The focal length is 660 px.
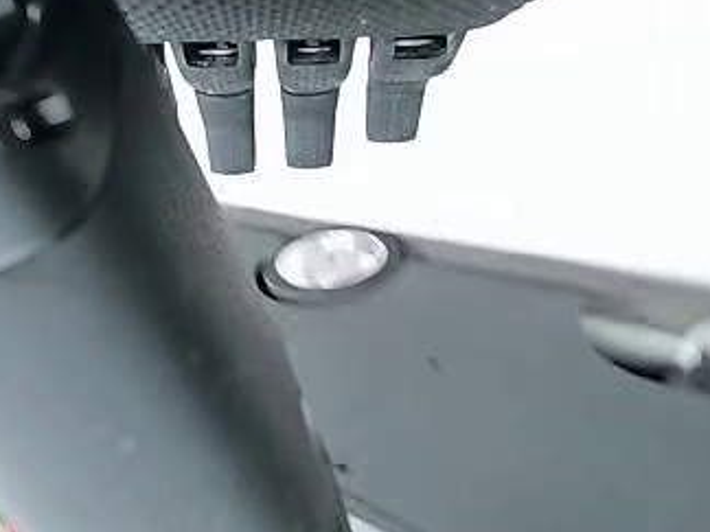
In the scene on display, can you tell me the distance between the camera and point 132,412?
0.066 meters

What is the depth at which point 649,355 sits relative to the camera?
2.291 ft

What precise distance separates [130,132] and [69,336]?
0.79 inches

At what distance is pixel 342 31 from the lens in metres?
0.090

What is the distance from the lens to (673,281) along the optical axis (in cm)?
74.8

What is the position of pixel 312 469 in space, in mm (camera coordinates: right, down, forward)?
(-6, 29, 96)

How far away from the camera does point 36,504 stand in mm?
70

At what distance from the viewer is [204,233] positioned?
70 mm

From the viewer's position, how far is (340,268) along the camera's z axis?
95.5 centimetres

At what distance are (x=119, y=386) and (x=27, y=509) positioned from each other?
0.84 inches

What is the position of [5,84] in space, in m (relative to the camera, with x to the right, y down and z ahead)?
(-0.028, -0.015, 0.049)

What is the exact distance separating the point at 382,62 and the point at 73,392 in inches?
4.55

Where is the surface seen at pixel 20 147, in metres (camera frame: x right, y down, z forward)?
(-0.027, -0.010, 0.049)

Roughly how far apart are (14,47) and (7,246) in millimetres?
17

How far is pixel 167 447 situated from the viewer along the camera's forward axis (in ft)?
0.234

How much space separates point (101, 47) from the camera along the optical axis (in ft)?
0.184
